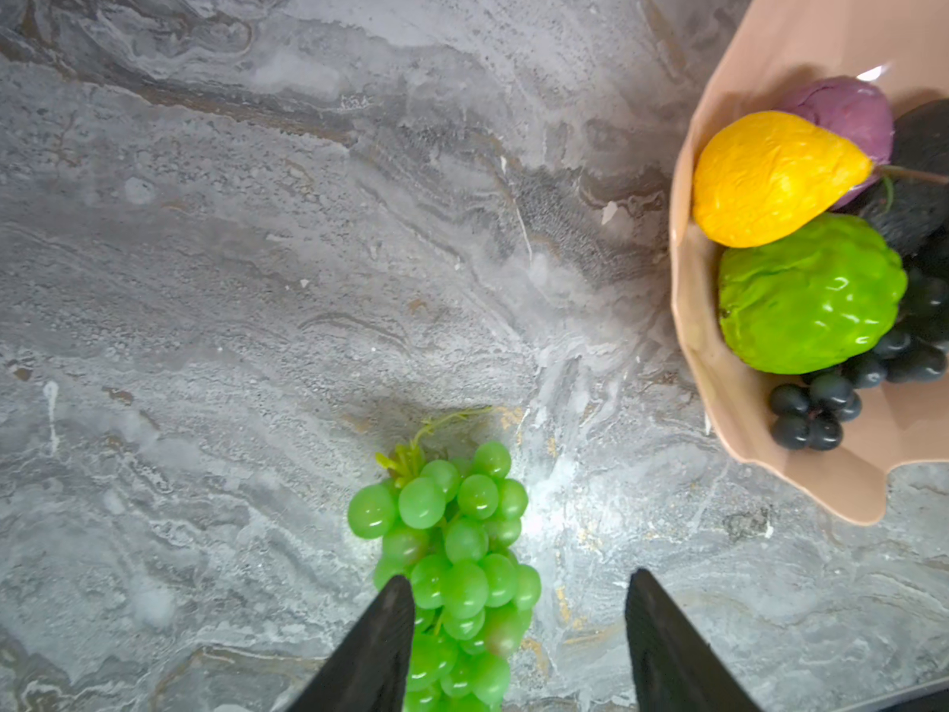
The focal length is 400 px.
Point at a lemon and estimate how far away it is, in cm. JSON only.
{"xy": [777, 169], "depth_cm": 15.4}
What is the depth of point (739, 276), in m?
0.197
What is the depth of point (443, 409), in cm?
20.7
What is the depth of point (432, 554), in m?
0.163
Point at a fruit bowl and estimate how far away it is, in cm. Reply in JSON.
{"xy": [900, 45], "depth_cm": 20.5}
